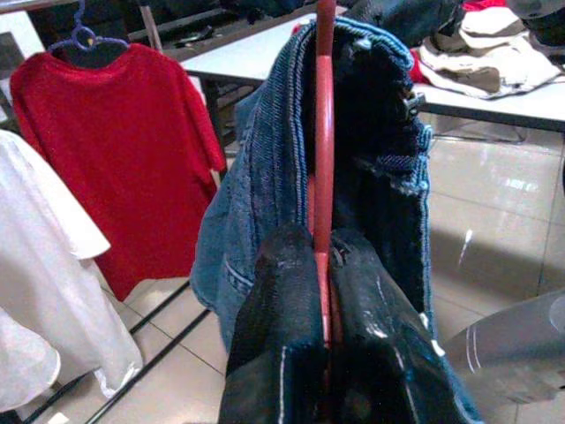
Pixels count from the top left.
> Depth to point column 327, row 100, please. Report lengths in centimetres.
8.7 centimetres
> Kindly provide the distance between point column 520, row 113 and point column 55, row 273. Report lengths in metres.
0.857 metres
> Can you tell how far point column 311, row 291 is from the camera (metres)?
0.065 metres
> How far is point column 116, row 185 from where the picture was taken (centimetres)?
83.2 centimetres
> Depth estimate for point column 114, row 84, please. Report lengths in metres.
0.710 metres
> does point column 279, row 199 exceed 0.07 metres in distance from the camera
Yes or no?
yes
